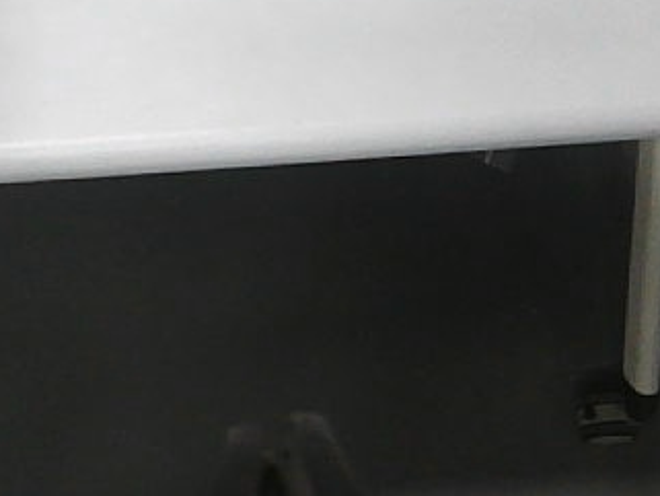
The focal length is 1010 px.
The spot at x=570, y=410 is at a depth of 1115 millimetres.
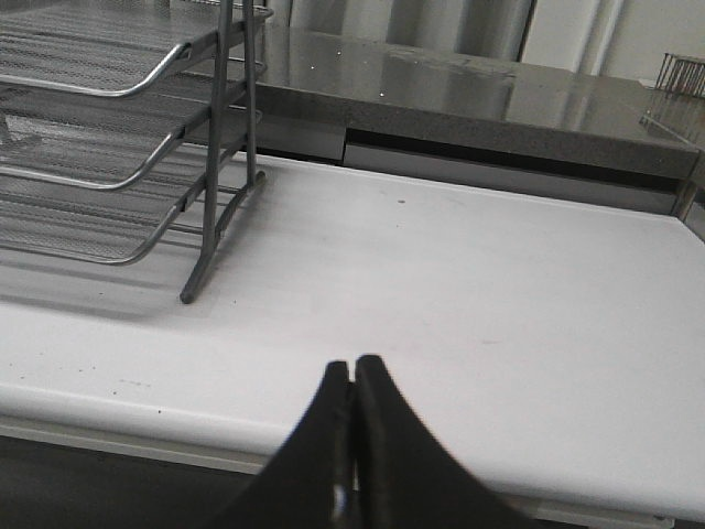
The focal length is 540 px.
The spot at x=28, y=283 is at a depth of 424 millimetres.
